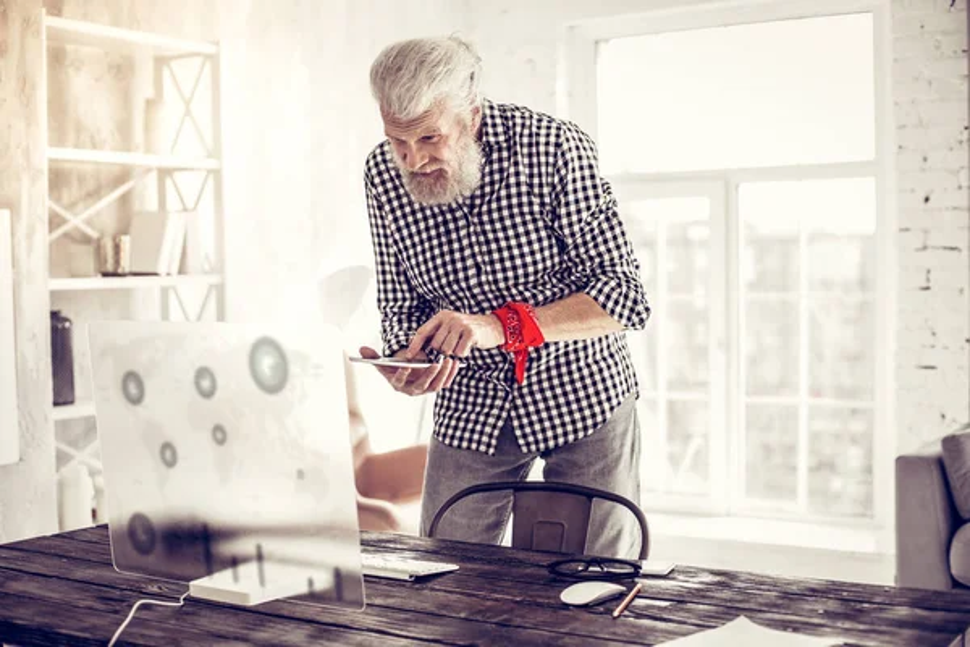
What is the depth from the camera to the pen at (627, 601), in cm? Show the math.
Edge pixels: (641, 583), (613, 618)
Physical size across the view ≈ 6.0 cm
Size in the image = √((641 - 613)² + (618 - 583)²) = 45 px
Focal length ≈ 1140 px
Depth = focal length · physical size / size in the image = 1140 · 6.0 / 45 = 152.0 cm
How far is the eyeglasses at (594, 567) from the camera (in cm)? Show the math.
Edge pixels: (546, 567), (642, 567)
Physical size across the view ≈ 14.5 cm
Size in the image = 642 - 546 = 96 px
Depth = focal length · physical size / size in the image = 1140 · 14.5 / 96 = 172.2 cm
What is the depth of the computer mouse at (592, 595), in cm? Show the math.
Edge pixels: (559, 597), (626, 589)
Physical size across the view ≈ 9.3 cm
Size in the image = √((626 - 559)² + (597 - 589)²) = 67 px
Depth = focal length · physical size / size in the image = 1140 · 9.3 / 67 = 158.2 cm
